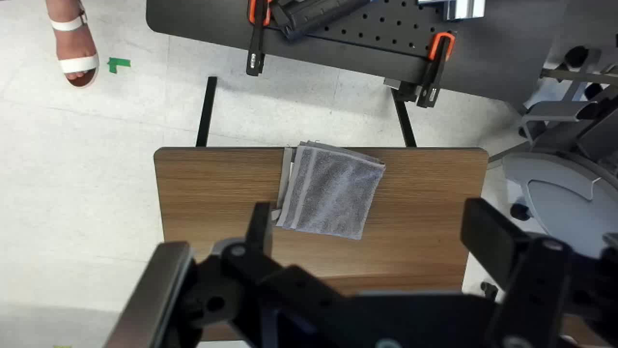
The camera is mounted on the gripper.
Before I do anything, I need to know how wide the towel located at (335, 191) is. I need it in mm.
The towel located at (335, 191): about 174 millimetres.
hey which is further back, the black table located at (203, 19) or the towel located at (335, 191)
The towel, it's more distant.
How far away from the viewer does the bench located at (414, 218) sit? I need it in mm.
Roughly 697 millimetres.
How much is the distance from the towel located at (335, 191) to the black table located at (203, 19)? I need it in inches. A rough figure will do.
Roughly 14 inches in a straight line.
